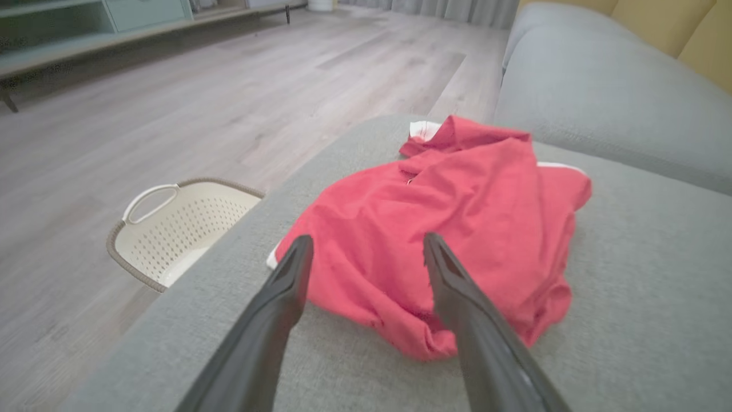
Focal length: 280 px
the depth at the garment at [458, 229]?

7 inches.

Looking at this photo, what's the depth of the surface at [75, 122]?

40 inches.

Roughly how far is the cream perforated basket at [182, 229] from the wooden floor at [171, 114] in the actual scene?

30 inches.

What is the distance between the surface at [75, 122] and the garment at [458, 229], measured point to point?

59 inches.

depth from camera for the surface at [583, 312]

7 inches.

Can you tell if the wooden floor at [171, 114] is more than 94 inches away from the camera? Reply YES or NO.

NO.

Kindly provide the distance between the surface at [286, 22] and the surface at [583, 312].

116 inches.

